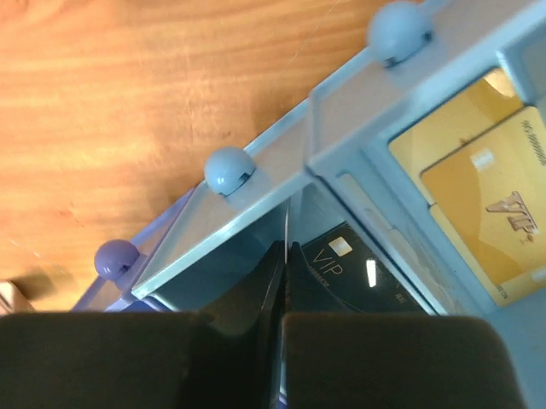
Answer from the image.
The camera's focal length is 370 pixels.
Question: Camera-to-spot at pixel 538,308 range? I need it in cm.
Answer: 17.5 cm

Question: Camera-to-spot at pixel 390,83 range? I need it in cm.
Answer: 9.7 cm

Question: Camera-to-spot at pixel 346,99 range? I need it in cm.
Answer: 11.5 cm

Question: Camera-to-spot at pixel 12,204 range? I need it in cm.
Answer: 21.5 cm

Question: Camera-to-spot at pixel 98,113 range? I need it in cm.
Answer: 17.9 cm

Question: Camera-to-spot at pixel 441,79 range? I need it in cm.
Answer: 7.8 cm

